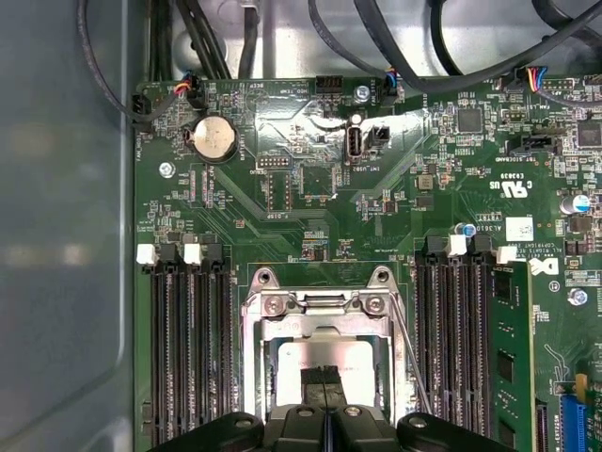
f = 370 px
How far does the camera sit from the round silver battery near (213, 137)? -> 17.4 cm
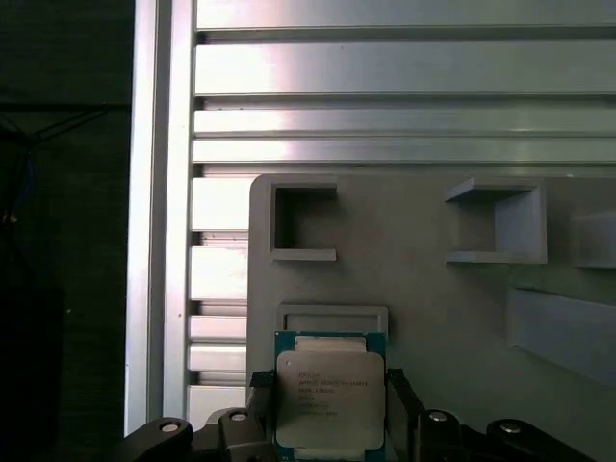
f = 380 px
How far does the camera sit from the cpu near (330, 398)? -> 14.7 cm
